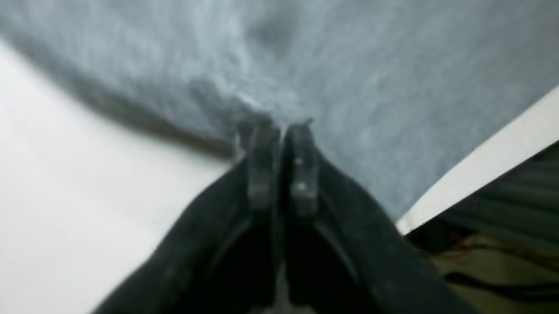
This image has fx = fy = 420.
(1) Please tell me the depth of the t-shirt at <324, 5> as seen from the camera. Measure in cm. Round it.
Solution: 17 centimeters.
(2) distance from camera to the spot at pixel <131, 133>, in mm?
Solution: I'd estimate 154 millimeters.
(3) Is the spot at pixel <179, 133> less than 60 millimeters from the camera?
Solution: Nope.
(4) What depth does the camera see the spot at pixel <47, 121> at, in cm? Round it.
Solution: Depth: 15 centimeters.
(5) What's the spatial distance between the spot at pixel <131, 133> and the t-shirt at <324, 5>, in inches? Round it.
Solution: 3 inches
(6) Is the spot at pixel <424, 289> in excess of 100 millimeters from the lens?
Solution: Nope.
